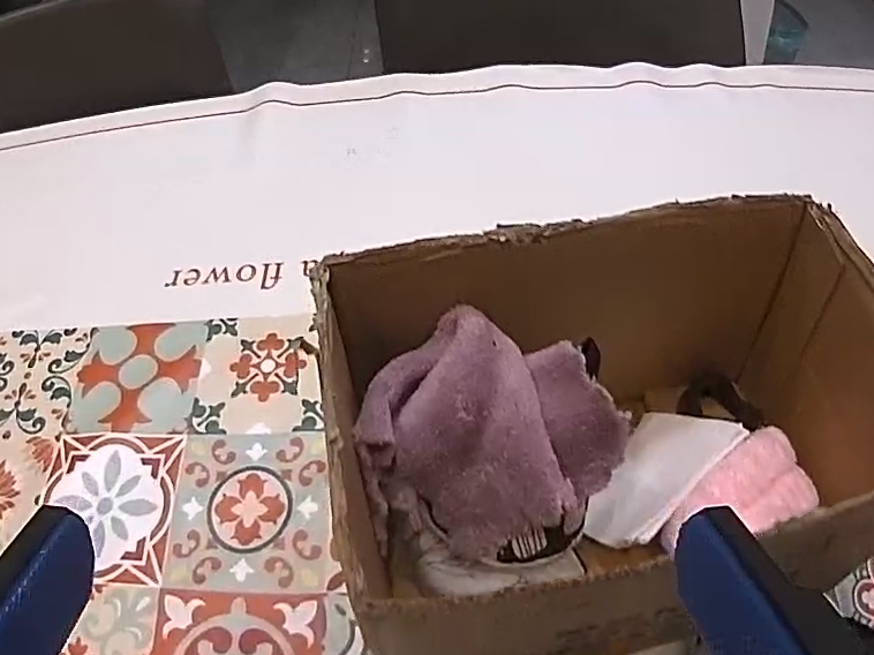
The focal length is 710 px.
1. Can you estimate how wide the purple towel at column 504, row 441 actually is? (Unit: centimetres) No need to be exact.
~10 centimetres.
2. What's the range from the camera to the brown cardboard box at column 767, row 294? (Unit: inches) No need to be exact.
~13 inches.
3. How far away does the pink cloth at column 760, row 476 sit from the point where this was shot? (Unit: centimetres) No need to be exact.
~29 centimetres.
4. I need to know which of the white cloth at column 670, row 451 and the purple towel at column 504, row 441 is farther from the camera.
The white cloth.
